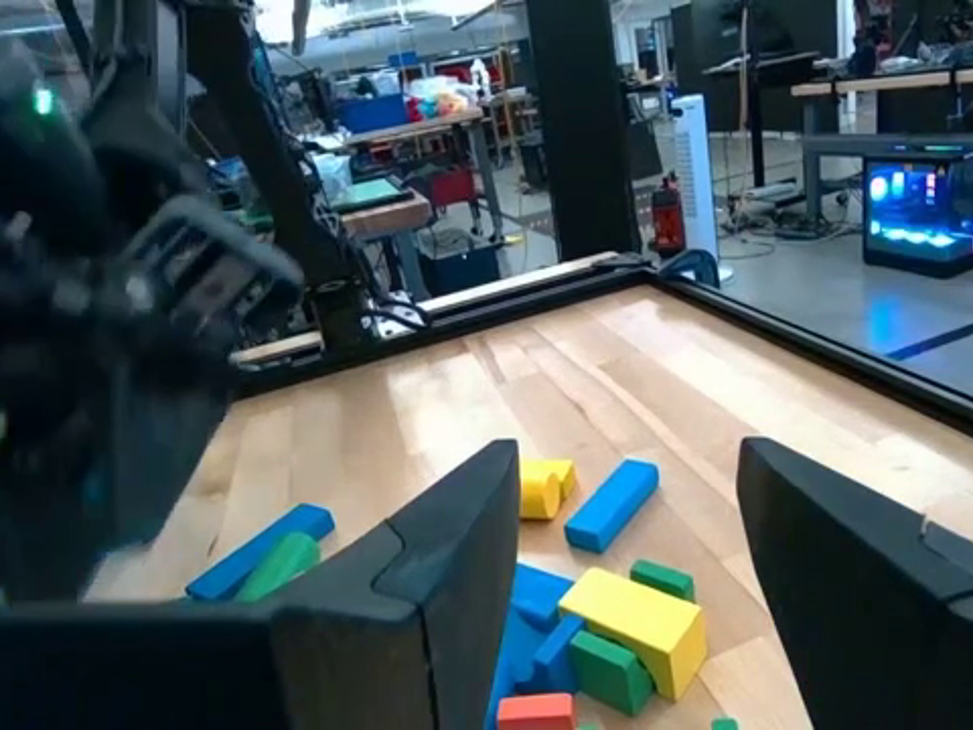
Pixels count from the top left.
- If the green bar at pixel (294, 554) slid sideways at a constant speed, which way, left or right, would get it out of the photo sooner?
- left
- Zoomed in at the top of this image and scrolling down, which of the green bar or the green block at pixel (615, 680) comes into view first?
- the green bar
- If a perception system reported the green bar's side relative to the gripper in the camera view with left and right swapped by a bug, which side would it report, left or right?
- right
